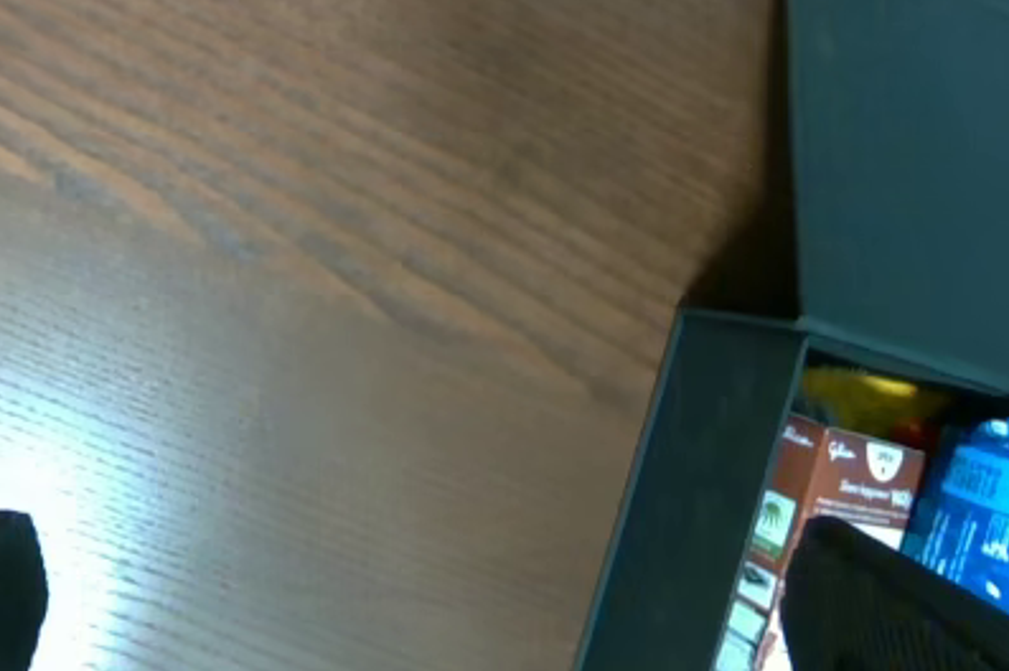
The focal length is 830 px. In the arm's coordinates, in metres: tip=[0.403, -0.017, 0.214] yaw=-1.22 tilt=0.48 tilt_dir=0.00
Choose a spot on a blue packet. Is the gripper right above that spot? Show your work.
Blue packet: pixel (1002, 501)
Going straight down, the gripper lands at: (302, 348)
Error right in the image ≈ 0.223 m
Error up in the image ≈ -0.043 m
Image right, in the arm's axes = (cos(yaw), sin(yaw)) = (cos(-1.22), sin(-1.22)) = (0.344, -0.939)
Image up, in the arm's axes = (-sin(yaw), cos(yaw)) = (0.939, 0.344)
Move = error right × image right + error up × image up = 0.223 × (0.344, -0.939) + (-0.043) × (0.939, 0.344) = (0.036, -0.224) m
Target = tip + move = (0.403, -0.017) + (0.036, -0.224) = (0.439, -0.241) m
Length of the move = √(0.036² + (-0.224)²) = 0.227 m
Lined up (within 0.02 m)? 0.227 ≥ 0.02, so no
